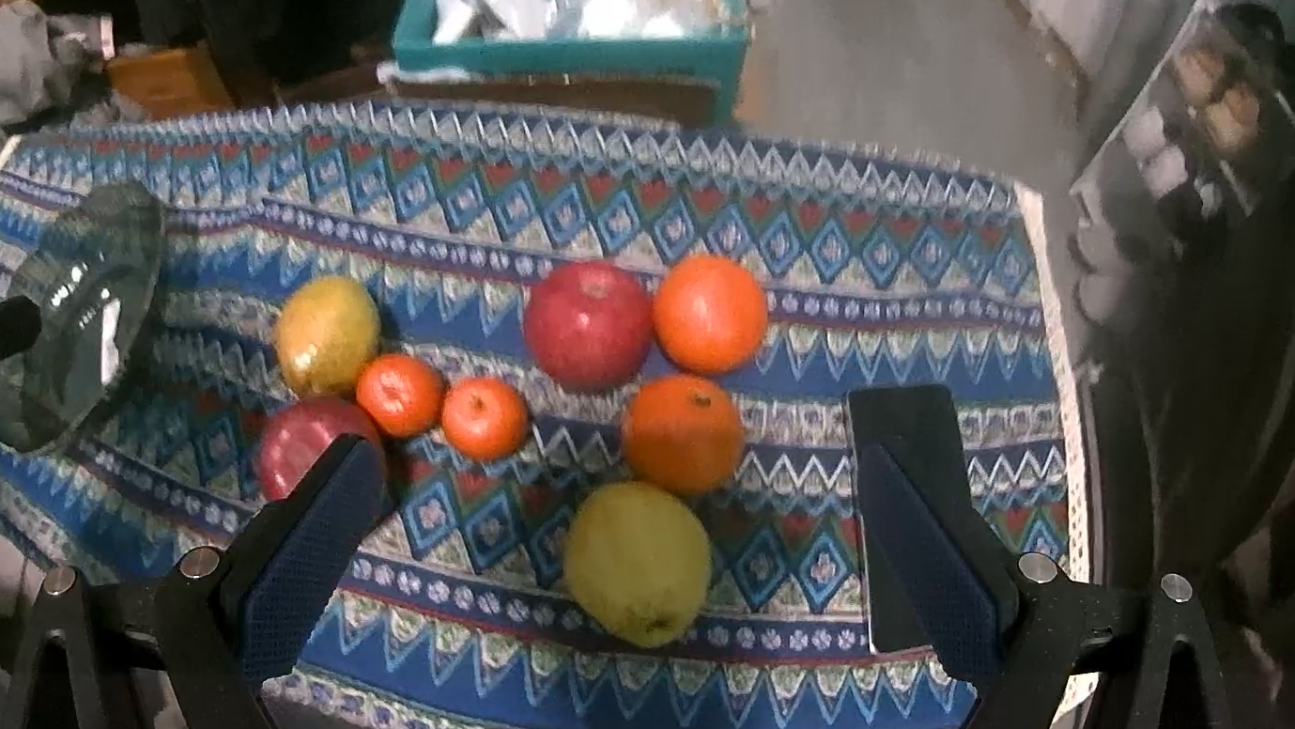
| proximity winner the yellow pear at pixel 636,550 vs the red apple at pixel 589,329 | the yellow pear |
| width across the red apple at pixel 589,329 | 6.7 cm |
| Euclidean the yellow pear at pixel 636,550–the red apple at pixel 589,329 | 11.1 cm |
